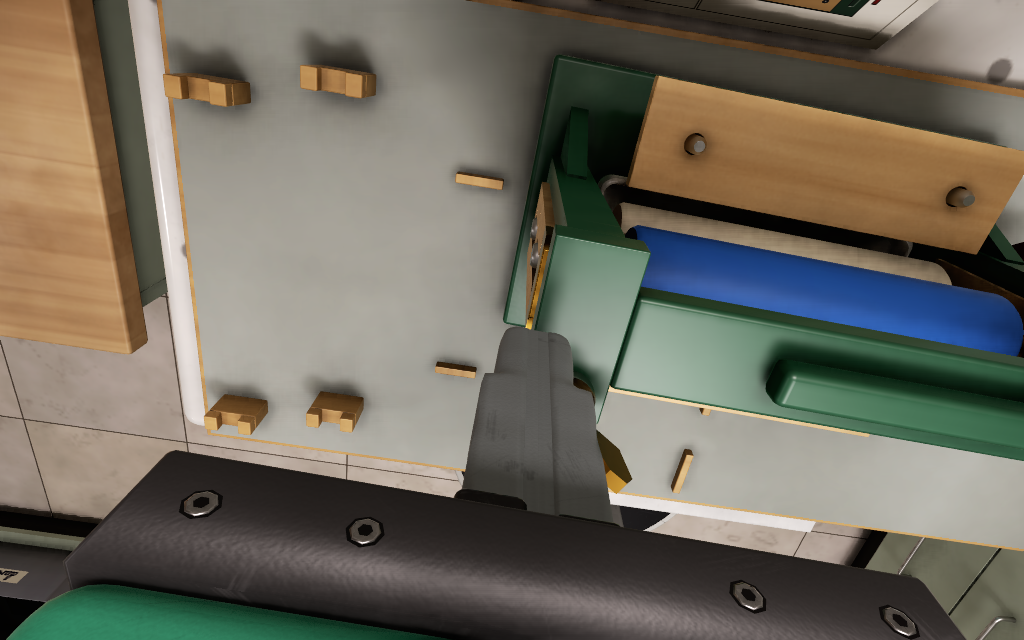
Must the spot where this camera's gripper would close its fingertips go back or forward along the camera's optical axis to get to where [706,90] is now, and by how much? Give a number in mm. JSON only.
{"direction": "forward", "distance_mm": 76}

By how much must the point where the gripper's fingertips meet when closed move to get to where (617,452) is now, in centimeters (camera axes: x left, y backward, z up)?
(-2.8, -0.9, -3.1)

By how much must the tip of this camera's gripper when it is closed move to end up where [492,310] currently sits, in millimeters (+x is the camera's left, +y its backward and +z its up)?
(20, -215, 18)

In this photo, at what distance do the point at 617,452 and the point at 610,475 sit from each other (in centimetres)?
1.3

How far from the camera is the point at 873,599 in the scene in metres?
0.073

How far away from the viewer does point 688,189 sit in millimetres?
259

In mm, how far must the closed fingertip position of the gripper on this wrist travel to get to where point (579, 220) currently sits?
56

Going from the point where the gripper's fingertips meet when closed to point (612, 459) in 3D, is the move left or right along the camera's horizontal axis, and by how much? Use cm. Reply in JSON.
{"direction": "right", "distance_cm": 2.5}

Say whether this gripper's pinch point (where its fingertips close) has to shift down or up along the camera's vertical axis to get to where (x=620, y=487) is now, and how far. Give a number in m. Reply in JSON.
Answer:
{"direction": "down", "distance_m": 0.039}

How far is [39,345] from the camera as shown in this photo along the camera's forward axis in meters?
1.418

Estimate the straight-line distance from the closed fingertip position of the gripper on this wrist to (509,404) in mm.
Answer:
45

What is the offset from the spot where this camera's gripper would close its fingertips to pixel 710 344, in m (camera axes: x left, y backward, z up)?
(-0.060, -0.013, 0.004)

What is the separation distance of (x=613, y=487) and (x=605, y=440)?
17 mm

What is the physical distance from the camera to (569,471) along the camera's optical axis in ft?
0.341

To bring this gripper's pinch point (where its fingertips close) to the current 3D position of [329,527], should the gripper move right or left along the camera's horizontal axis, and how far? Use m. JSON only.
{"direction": "left", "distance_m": 0.029}

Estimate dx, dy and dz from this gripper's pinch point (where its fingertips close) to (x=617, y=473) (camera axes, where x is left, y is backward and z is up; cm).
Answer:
(-2.6, 0.1, -3.5)

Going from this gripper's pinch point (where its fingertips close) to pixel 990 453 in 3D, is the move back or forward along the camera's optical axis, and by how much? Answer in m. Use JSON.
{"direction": "forward", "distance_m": 0.028}

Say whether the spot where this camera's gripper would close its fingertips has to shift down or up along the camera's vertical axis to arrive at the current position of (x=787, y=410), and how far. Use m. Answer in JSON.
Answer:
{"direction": "down", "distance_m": 0.020}

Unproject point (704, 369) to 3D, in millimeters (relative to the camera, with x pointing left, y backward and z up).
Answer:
(-65, -181, -17)
